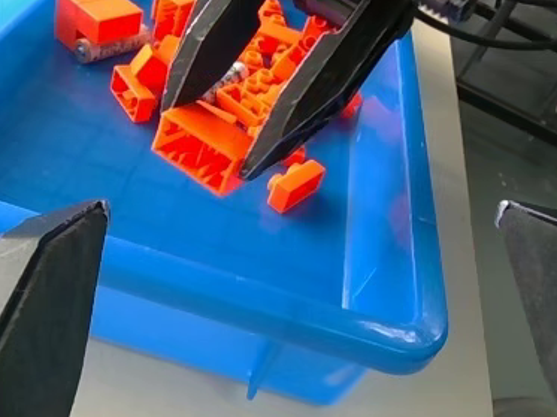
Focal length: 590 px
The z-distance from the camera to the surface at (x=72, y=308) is 3 inches.
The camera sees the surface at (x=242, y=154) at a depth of 7 inches.
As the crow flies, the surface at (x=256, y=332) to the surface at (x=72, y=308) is 4 inches.
